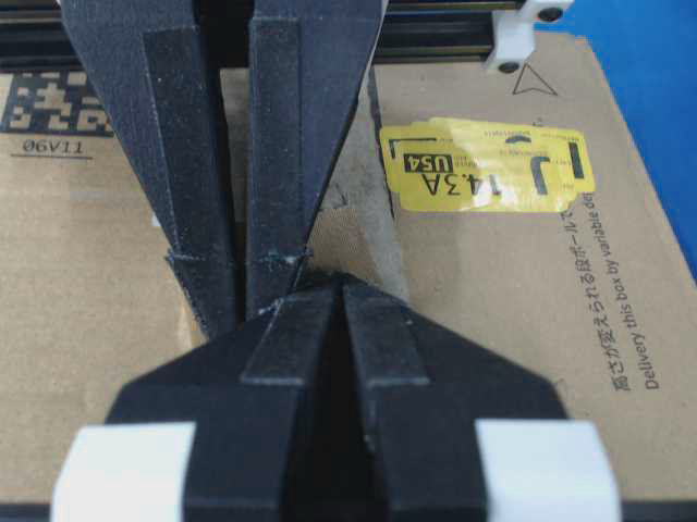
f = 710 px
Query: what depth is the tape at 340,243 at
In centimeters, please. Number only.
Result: 17.7
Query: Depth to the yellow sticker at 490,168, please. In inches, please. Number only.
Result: 7.8
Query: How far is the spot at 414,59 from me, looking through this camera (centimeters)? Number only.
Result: 21.7
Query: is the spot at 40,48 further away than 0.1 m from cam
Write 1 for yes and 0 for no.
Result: 1
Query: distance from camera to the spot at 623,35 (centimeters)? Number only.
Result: 41.6
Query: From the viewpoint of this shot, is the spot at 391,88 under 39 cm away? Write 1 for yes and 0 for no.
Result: 1
